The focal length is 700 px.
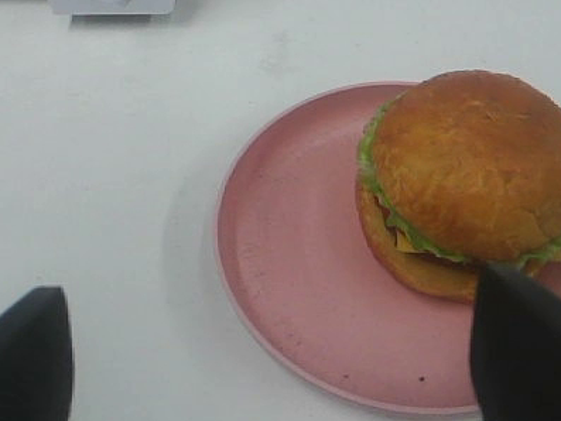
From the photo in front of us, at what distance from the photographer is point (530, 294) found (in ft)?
0.350

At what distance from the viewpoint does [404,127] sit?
34.6 centimetres

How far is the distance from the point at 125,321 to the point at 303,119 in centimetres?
16.5

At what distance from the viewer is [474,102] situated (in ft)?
1.100

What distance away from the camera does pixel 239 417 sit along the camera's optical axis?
0.366 metres

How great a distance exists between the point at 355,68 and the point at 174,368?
24.7 cm

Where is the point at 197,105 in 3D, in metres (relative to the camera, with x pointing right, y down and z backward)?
(-0.058, -0.073, -0.486)

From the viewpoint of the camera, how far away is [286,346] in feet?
1.254

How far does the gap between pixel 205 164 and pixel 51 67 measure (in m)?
0.154

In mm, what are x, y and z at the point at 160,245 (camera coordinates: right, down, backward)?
(-72, 21, -423)

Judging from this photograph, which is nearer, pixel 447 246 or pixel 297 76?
pixel 447 246

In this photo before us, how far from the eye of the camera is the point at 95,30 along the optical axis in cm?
53.4

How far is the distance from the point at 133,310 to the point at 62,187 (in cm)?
10.3

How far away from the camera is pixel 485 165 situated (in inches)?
12.83

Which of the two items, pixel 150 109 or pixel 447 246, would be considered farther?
pixel 150 109

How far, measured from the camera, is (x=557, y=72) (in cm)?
49.5

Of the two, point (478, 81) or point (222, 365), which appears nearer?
point (478, 81)

